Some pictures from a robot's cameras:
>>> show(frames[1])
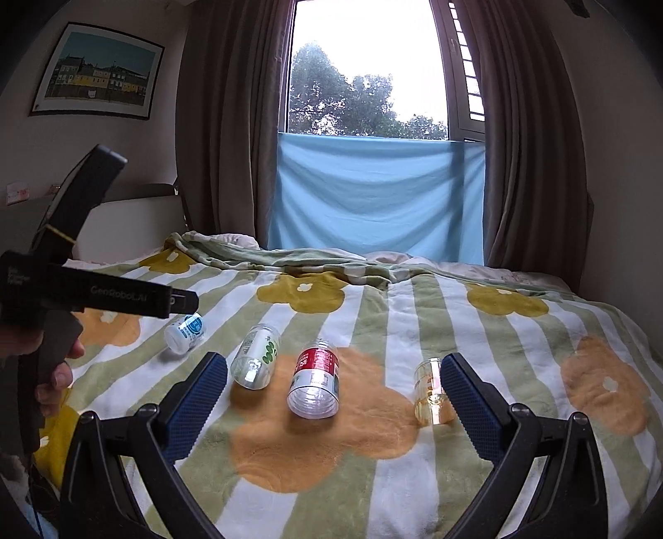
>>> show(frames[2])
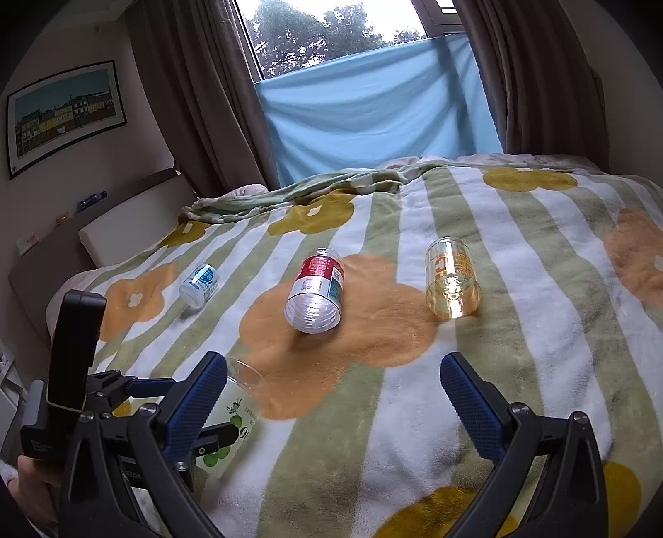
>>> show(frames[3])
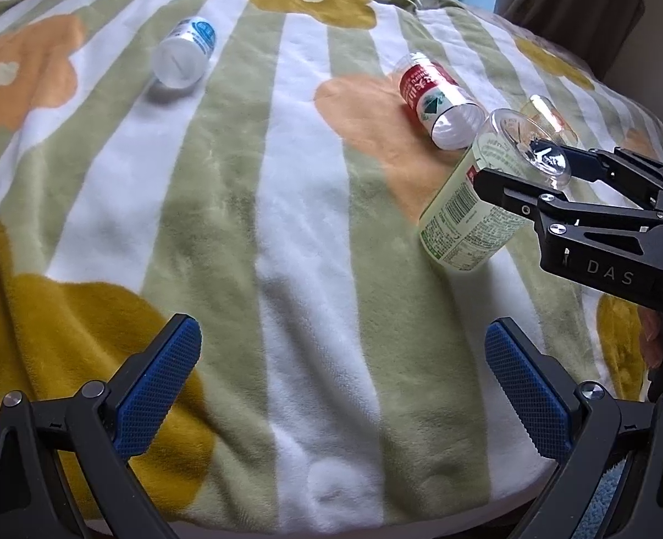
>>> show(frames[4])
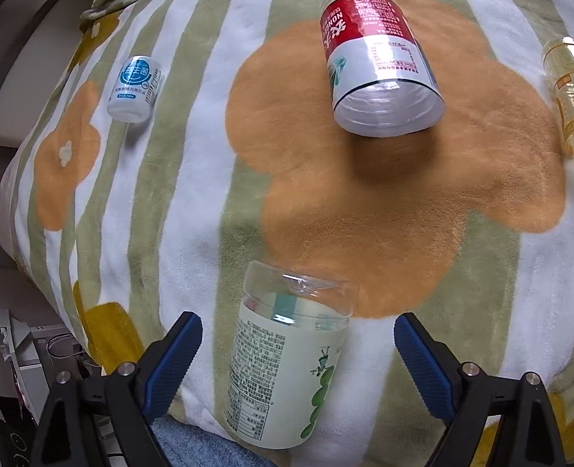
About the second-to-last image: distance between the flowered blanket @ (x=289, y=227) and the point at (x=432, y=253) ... 10.3 cm.
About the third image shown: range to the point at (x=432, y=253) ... 23.8 cm.
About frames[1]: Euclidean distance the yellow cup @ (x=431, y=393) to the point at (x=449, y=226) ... 104.4 cm.
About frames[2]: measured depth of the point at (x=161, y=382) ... 19.4 cm.
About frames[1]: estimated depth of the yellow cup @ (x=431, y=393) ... 29.3 cm.
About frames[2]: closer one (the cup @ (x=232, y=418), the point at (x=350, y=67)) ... The cup @ (x=232, y=418).
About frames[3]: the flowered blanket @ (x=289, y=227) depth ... 22.0 cm.
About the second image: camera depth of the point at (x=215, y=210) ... 88.0 cm.
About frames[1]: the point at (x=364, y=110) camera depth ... 106.5 cm.
